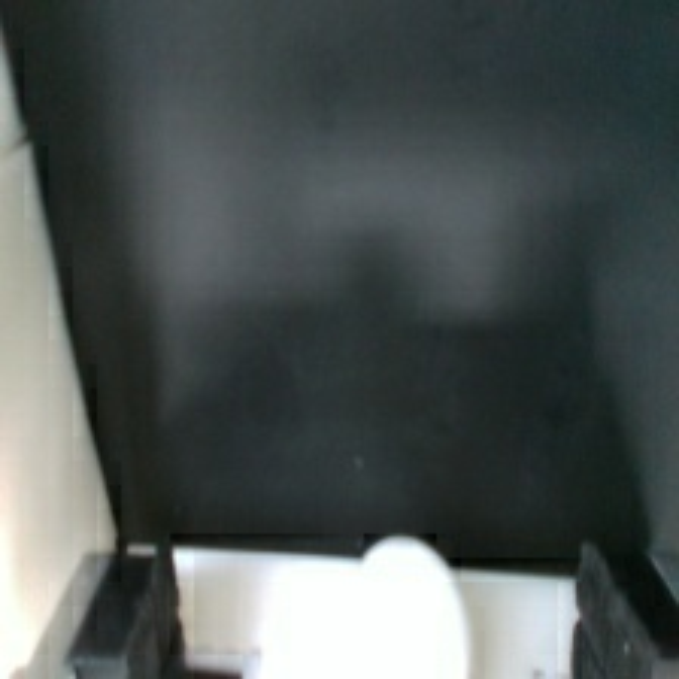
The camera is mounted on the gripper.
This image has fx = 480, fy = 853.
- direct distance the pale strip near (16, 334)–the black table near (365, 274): 5.4 centimeters
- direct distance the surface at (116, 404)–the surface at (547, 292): 8.3 centimeters
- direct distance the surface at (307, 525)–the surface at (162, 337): 3.5 centimeters
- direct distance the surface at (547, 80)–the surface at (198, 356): 6.7 centimeters
